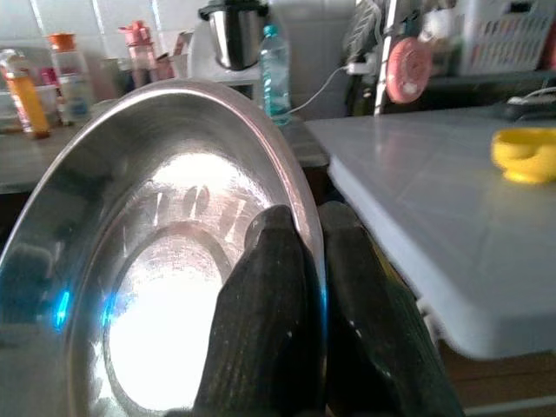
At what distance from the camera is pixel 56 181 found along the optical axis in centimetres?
15.5

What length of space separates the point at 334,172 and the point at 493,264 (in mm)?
343

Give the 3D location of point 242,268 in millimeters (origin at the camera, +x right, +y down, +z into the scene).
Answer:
(-7, 12, 70)

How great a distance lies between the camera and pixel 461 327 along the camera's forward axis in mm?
259

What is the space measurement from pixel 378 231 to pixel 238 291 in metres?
0.369

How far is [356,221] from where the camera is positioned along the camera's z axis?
84 millimetres

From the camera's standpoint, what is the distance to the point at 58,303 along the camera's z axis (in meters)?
0.164

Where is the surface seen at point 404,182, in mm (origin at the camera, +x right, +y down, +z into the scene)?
(169, -32, 479)

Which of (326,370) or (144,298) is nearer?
(326,370)

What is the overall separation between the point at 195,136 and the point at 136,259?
0.214ft

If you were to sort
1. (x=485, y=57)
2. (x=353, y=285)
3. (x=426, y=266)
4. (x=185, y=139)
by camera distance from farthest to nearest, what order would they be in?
(x=485, y=57), (x=426, y=266), (x=185, y=139), (x=353, y=285)

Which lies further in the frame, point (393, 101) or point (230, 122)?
point (393, 101)

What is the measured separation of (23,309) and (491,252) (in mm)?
336

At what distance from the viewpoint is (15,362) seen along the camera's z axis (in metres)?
0.148

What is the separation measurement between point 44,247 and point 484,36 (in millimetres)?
1048

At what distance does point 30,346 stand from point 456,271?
11.14 inches

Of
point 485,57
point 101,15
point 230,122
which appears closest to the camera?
point 230,122

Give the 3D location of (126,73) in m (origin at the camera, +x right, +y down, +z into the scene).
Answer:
(-0.494, -0.426, 1.125)

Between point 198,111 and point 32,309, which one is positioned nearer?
point 198,111

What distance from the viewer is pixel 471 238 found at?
1.089 feet

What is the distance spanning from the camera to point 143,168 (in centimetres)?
16.2

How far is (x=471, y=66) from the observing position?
910mm

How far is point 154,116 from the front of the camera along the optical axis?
13.8cm
